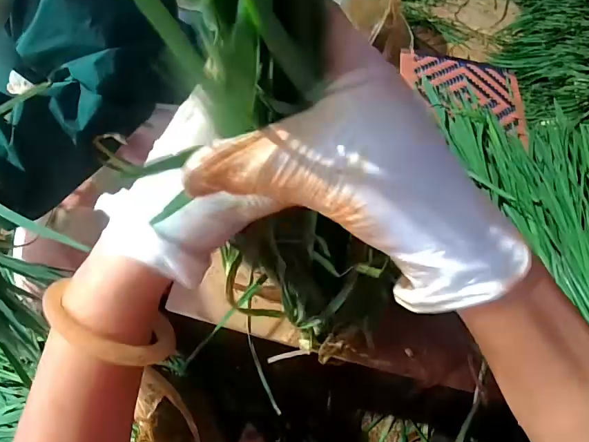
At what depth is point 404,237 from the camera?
0.15 meters

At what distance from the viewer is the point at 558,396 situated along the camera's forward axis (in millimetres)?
166

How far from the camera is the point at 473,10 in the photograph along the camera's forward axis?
145.4 centimetres

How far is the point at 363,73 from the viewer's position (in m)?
0.14

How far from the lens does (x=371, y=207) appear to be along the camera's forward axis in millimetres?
147

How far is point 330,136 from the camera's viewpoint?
0.14 m

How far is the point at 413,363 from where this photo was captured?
458 millimetres

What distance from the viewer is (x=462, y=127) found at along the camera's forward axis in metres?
0.60
